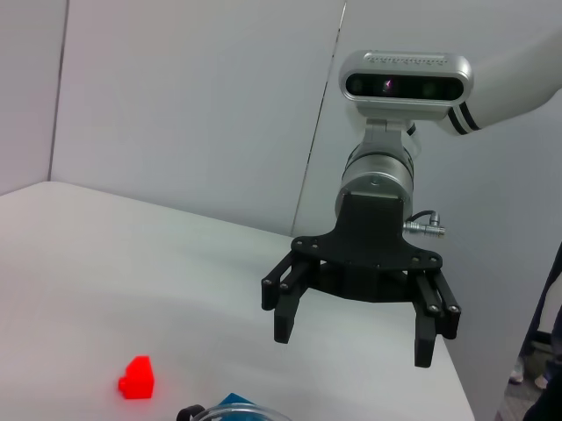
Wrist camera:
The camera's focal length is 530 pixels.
[INFO] the surface at (398,240) camera range: 329 millimetres
[INFO] larger camera distance the surface at (345,262) or the surface at (66,355): the surface at (66,355)
[INFO] camera range to the surface at (50,294): 504 millimetres
[INFO] camera range to the surface at (245,356): 470 millimetres
